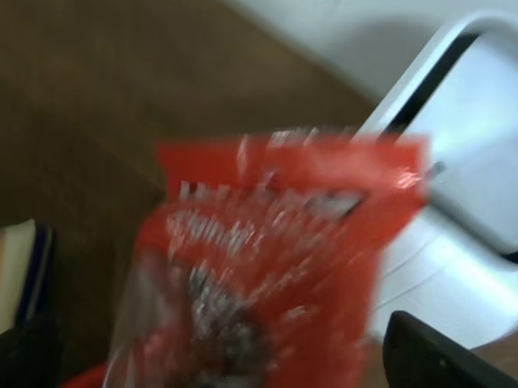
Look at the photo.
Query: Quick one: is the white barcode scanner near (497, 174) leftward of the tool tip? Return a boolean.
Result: false
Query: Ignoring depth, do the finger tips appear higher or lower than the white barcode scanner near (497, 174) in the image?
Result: lower
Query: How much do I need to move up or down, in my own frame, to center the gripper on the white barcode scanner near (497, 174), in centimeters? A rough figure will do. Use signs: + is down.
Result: -1
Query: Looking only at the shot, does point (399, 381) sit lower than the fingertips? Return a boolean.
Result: true
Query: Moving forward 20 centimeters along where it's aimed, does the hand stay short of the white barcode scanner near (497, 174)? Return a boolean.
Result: false
